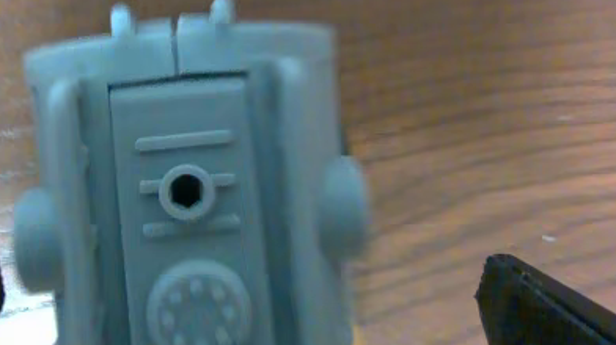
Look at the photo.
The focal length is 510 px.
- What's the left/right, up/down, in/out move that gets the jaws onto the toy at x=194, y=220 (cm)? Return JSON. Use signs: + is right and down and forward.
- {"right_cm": -0.5, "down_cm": -3.2, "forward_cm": -2.0}
